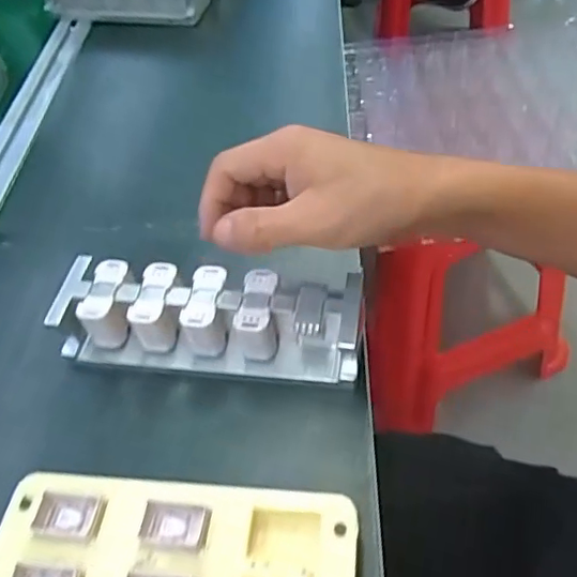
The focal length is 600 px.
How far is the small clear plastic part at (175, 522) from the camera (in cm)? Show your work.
Edge pixels: (142, 521), (207, 530)
Physical size ≈ 3.3 cm
Apparent size = √((207 − 142)² + (530 − 521)²) = 66 px
Distance from the camera = focal length × physical size / apparent size = 600 × 3.3 / 66 = 30.0 cm
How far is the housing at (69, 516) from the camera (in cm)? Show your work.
Edge pixels: (36, 513), (101, 520)
Physical size ≈ 3.3 cm
Apparent size = √((101 − 36)² + (520 − 513)²) = 65 px
Distance from the camera = focal length × physical size / apparent size = 600 × 3.3 / 65 = 30.5 cm
